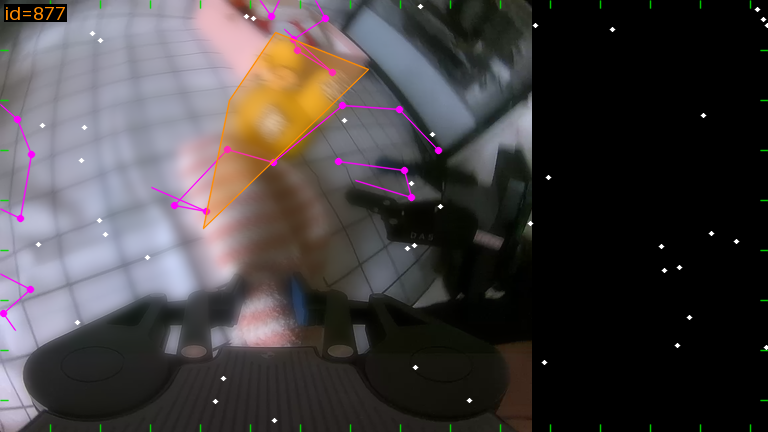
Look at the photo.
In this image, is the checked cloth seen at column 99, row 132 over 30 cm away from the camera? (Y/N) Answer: N
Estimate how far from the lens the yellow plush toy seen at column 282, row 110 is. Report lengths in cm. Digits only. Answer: 21.0
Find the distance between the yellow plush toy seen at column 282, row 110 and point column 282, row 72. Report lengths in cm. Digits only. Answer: 3.6
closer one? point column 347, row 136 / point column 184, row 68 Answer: point column 184, row 68
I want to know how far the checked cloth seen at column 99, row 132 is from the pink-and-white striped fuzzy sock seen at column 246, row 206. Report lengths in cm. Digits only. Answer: 16.3
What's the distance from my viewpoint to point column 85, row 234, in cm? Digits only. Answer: 15.5
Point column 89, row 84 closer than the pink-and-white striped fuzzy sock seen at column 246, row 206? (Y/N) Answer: N
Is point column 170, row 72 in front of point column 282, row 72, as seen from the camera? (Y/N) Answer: N
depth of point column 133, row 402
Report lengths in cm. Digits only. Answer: 3.6
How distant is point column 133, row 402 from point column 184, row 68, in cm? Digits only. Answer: 31.1
